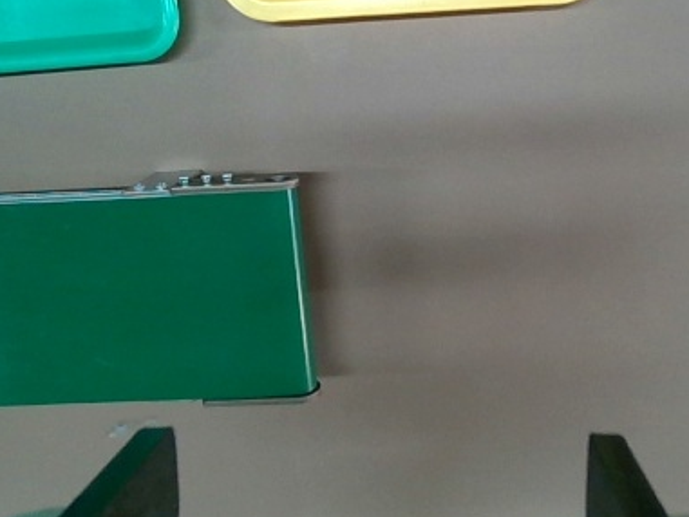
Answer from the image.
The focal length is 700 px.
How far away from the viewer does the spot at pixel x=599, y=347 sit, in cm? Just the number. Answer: 54.5
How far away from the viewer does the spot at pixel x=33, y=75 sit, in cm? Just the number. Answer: 53.2
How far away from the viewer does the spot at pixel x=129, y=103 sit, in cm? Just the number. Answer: 53.0
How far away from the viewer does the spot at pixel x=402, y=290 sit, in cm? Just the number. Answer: 55.0
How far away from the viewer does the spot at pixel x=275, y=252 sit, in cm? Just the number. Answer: 48.2
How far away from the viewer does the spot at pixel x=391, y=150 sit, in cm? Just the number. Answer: 51.4
